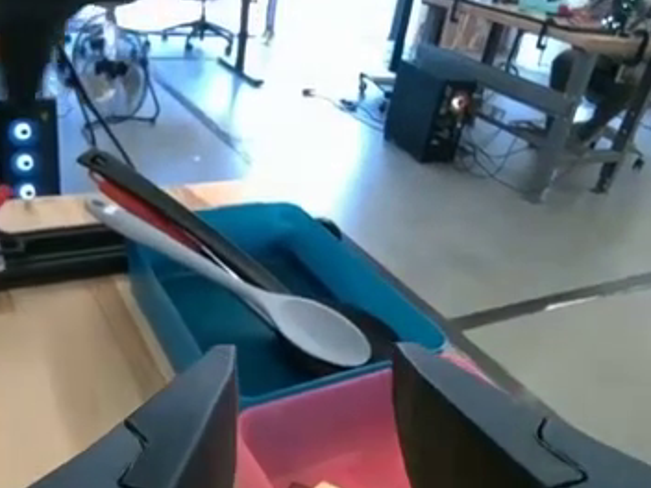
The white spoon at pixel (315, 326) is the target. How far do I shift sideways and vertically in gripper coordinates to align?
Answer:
2.6 cm to the right and 15.7 cm down
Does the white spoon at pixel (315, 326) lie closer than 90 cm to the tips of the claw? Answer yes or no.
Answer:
yes
